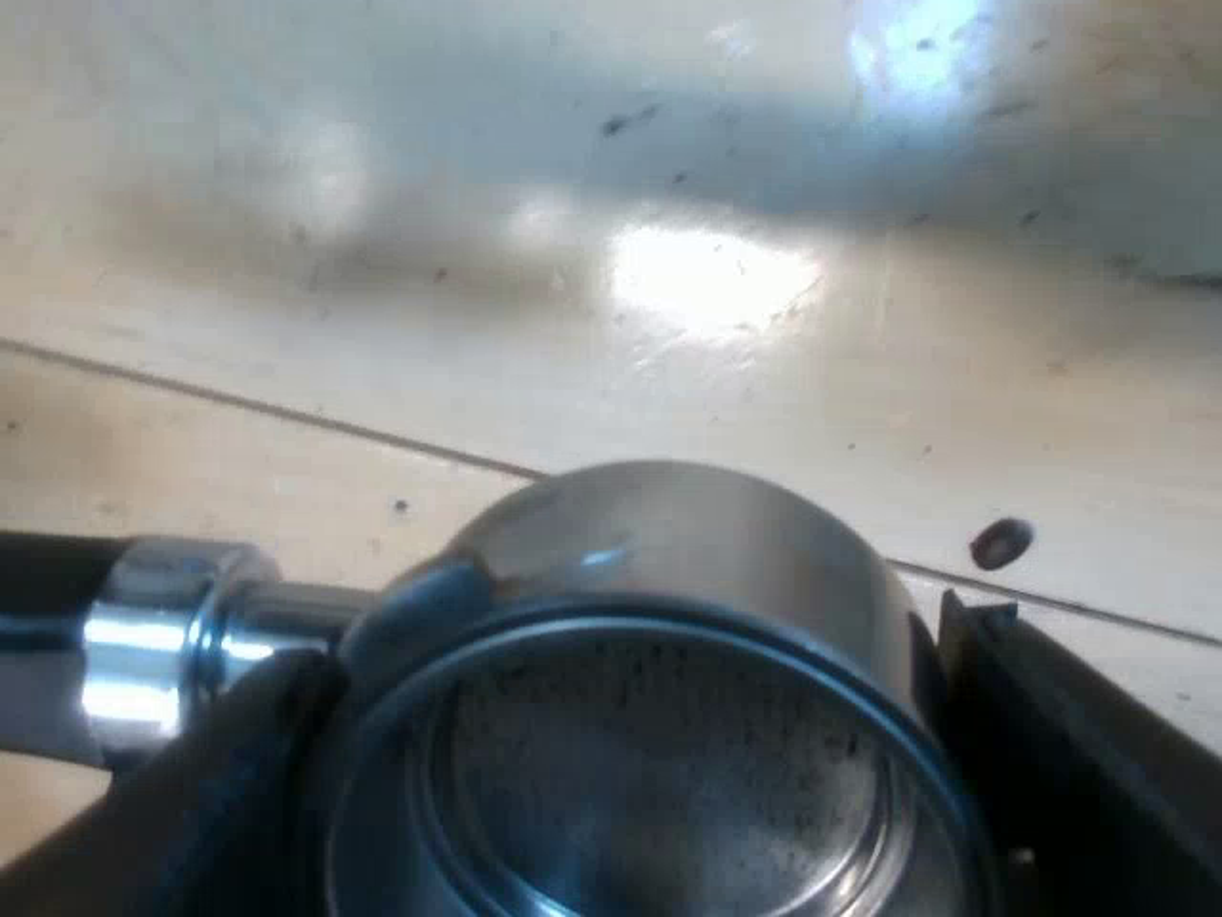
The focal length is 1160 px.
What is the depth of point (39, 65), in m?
0.27
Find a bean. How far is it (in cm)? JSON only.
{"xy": [999, 543], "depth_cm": 23.7}
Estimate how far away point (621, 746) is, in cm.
11.6
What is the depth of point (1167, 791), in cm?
7.8
